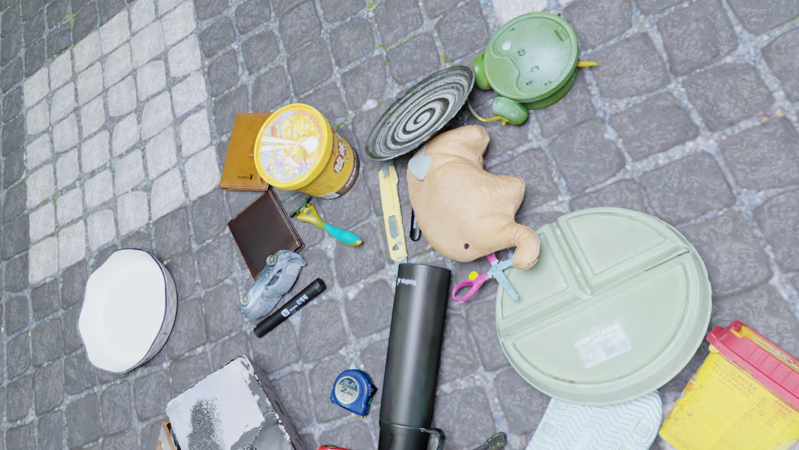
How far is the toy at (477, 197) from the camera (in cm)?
70.0
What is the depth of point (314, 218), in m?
0.814
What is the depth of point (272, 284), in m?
0.815
